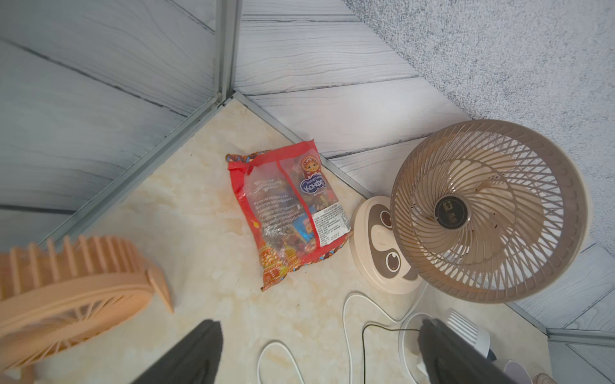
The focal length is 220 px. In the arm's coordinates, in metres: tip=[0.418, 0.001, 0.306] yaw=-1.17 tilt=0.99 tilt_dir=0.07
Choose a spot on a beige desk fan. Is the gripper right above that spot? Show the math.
Beige desk fan: pixel (492, 205)
Going straight down, the gripper lands at: (227, 307)
Gap right in the picture ≈ 0.284 m
Gap up in the picture ≈ 0.112 m
Picture right, in the arm's axes = (cos(yaw), sin(yaw)) = (cos(-1.17), sin(-1.17)) = (0.390, -0.921)
Picture up, in the arm's axes = (-sin(yaw), cos(yaw)) = (0.921, 0.390)
Move = gap right × picture right + gap up × picture up = 0.284 × (0.390, -0.921) + 0.112 × (0.921, 0.390) = (0.214, -0.218) m
Goal = tip + move = (0.418, 0.001) + (0.214, -0.218) = (0.632, -0.217) m
Distance to move = √(0.214² + (-0.218)²) = 0.305 m
Lined up (within 0.02 m)? 0.305 ≥ 0.02, so no
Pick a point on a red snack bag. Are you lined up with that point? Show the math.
Red snack bag: pixel (291, 207)
Going straight down, the gripper lands at: (227, 307)
Gap right in the picture ≈ 0.078 m
Gap up in the picture ≈ 0.147 m
Picture right, in the arm's axes = (cos(yaw), sin(yaw)) = (cos(-1.17), sin(-1.17)) = (0.390, -0.921)
Picture up, in the arm's axes = (-sin(yaw), cos(yaw)) = (0.921, 0.390)
Move = gap right × picture right + gap up × picture up = 0.078 × (0.390, -0.921) + 0.147 × (0.921, 0.390) = (0.166, -0.015) m
Goal = tip + move = (0.418, 0.001) + (0.166, -0.015) = (0.584, -0.014) m
Distance to move = √(0.166² + (-0.015)²) = 0.167 m
Lined up (within 0.02 m)? 0.167 ≥ 0.02, so no
